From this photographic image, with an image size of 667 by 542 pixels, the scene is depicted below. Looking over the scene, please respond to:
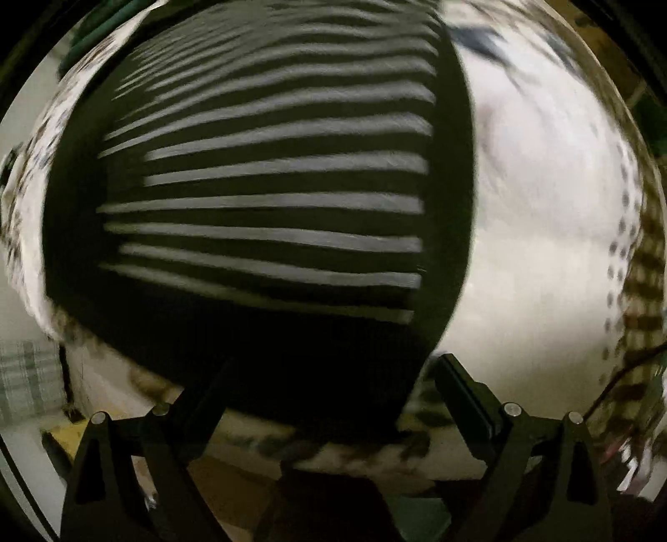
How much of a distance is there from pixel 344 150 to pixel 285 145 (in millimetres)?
29

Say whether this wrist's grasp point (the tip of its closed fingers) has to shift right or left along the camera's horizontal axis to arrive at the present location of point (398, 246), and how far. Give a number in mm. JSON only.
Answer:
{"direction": "right", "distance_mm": 28}

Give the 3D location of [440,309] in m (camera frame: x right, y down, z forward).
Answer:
(0.048, 0.013, 0.109)

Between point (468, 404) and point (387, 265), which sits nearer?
point (468, 404)

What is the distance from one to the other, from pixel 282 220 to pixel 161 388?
0.137m

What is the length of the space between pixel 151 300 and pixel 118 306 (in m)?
0.042

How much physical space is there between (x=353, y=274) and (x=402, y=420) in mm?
79

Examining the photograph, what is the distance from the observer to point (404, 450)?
11.3 centimetres

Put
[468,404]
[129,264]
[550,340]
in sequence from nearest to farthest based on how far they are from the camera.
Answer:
[468,404] → [550,340] → [129,264]

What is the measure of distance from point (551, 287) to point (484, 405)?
8.4cm

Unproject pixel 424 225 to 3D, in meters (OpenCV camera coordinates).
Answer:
(0.039, -0.025, 0.105)

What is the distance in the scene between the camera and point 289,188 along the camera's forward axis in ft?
0.360

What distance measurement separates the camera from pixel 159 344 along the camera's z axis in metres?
0.127

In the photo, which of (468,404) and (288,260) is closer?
(468,404)

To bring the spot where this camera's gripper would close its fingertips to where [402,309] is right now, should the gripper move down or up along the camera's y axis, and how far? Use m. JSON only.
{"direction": "up", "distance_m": 0.022}

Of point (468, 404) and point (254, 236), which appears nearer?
point (468, 404)

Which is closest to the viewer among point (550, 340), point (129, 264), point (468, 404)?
point (468, 404)

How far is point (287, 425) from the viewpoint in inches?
4.74

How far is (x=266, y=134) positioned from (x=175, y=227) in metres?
0.073

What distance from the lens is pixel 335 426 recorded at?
11.7 cm

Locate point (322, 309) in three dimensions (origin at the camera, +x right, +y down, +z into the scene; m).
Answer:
(-0.006, 0.013, 0.116)

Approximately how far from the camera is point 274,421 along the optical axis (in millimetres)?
121

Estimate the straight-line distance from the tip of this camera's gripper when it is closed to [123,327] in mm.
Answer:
150

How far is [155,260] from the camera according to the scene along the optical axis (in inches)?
5.02

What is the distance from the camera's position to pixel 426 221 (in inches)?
4.12

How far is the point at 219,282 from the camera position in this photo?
122 mm

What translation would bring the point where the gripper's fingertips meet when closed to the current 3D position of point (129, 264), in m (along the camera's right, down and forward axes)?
(-0.140, -0.046, 0.000)
